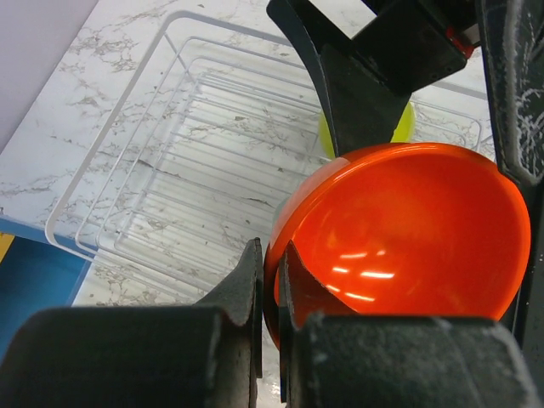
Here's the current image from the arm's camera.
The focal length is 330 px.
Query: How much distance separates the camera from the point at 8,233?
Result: about 0.30 metres
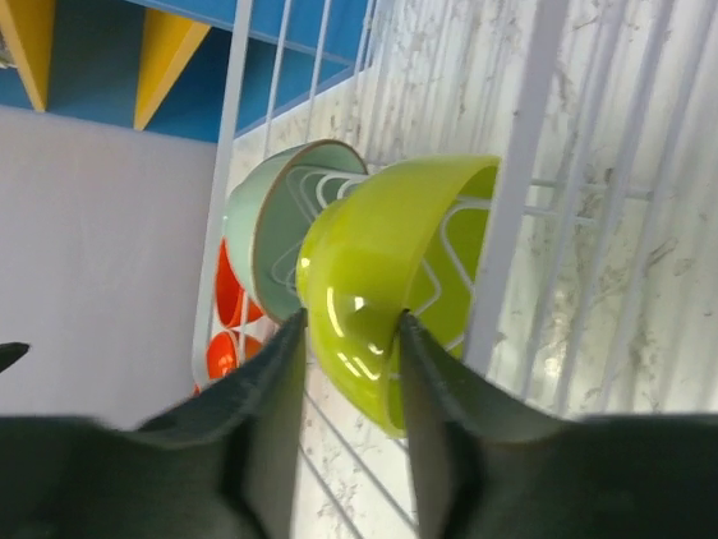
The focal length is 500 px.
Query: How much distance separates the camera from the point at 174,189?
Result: about 0.85 metres
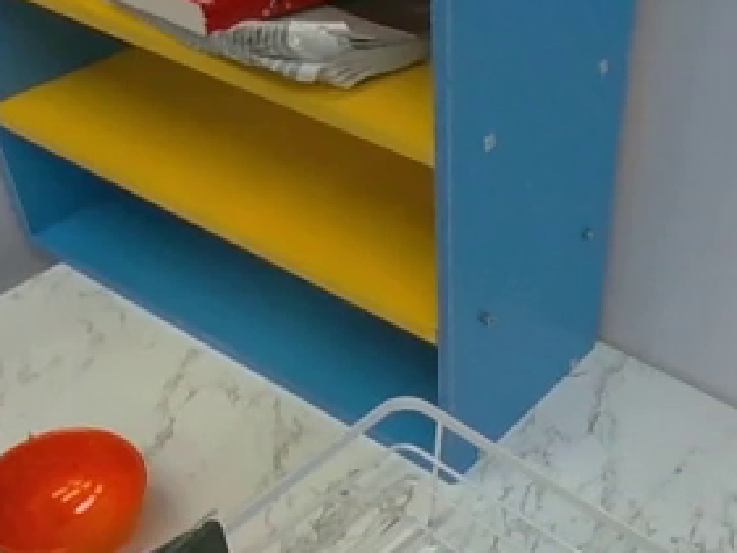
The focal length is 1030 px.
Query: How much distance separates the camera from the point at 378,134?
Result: about 0.63 metres
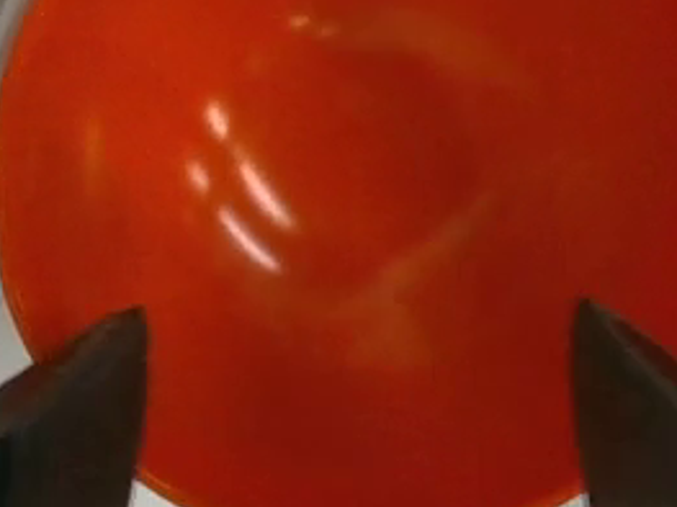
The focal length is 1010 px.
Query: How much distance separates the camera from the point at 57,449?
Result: about 0.11 metres
